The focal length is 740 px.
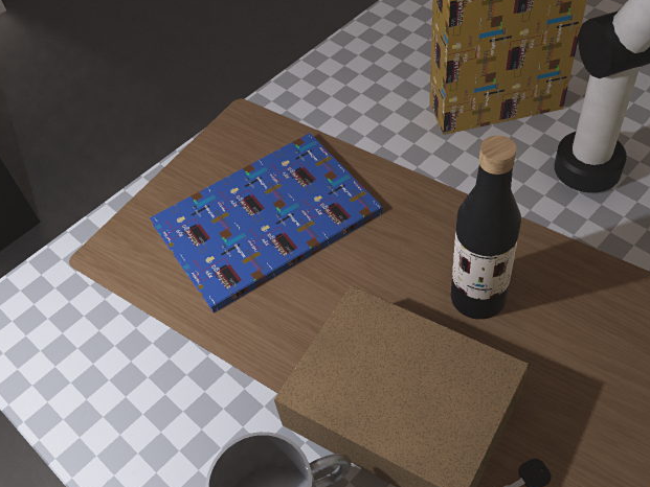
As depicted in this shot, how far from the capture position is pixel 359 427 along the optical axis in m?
0.67

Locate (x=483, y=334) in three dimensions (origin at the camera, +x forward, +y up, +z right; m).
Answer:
(0.785, -0.097, 0.167)

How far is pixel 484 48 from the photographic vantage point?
869mm

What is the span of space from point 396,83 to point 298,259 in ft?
1.08

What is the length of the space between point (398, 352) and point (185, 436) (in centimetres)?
23.0

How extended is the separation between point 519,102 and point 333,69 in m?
0.27

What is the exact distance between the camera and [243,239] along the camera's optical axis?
874 mm

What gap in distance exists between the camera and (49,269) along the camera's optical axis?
0.89 m

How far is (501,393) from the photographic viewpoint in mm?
678

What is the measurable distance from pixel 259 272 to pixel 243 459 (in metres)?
0.23

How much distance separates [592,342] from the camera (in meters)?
0.77

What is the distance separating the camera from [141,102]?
8.105ft

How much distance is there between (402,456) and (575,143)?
439mm

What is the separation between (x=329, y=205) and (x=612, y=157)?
340 millimetres

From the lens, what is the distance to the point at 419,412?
0.67m

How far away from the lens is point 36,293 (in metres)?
0.87

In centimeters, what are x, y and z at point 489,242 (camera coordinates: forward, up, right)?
(68.9, 0.0, 15.3)

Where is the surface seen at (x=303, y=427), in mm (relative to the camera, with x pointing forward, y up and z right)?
(712, -177, -21)
